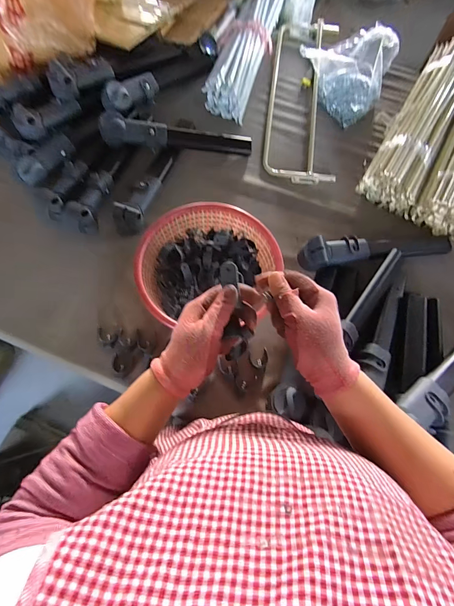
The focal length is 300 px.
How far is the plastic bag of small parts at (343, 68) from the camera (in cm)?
88.7
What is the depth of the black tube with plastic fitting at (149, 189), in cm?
74.4
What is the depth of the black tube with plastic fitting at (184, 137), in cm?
79.3
